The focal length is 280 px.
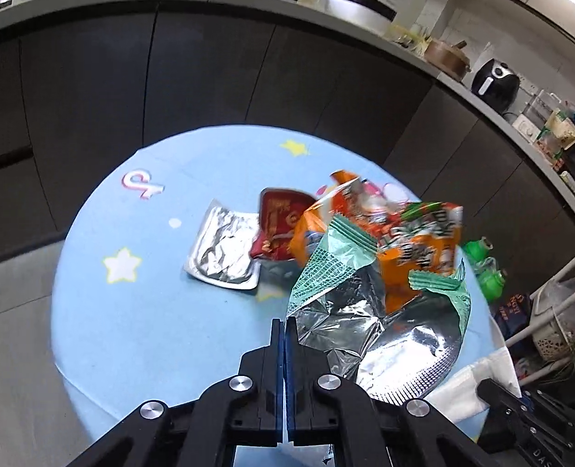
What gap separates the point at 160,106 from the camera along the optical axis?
0.67 m

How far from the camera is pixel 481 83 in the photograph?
3.631ft

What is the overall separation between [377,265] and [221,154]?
0.30 metres

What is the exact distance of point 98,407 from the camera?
13.8 centimetres

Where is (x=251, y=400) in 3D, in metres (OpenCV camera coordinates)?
(-0.010, 0.048, 0.072)

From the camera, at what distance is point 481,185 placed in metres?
1.18

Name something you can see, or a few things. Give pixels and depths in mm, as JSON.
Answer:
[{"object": "red packet", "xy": [276, 223], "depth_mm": 268}, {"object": "green wrapper", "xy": [336, 264], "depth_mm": 139}, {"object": "blue worktop", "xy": [143, 320], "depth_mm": 198}, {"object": "flat foil pouch", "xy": [224, 251], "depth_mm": 259}]

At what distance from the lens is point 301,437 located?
0.06 meters

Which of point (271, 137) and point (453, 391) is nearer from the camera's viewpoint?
point (453, 391)

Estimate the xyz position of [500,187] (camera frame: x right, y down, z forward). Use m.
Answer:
(1.043, -0.253, 1.086)

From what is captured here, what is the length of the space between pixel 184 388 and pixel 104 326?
0.08 m

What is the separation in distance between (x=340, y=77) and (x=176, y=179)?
0.88m

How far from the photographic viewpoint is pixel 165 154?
1.118 feet

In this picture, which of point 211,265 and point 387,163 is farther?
point 387,163

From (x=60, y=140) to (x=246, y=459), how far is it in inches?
31.63

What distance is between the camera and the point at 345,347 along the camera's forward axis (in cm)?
12.5

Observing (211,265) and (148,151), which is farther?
(148,151)

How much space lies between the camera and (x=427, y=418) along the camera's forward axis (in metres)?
0.06
